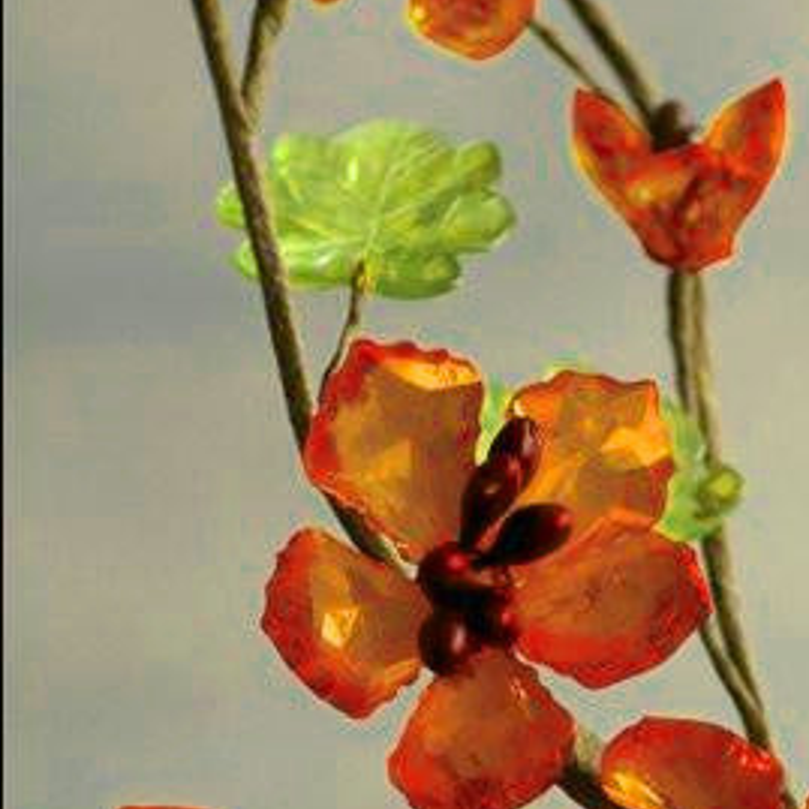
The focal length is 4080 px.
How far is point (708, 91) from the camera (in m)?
0.390
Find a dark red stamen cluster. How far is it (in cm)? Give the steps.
Position in the image: (488, 554)
Endpoints: (443, 672), (533, 422)
Apparent span = √((533 - 443)² + (672 - 422)²) = 266 px
Physical span ≈ 2.2 cm
Depth = focal length · physical span / apparent span = 4080 · 2.2 / 266 = 33.7 cm
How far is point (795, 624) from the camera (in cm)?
39.3
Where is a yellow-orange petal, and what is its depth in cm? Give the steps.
Position in the image: (398, 440)
Endpoints: (395, 344), (407, 557)
Apparent span = √((407 - 395)² + (557 - 344)²) = 213 px
Physical span ≈ 1.8 cm
Depth = focal length · physical span / apparent span = 4080 · 1.8 / 213 = 34.5 cm
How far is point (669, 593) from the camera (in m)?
0.335
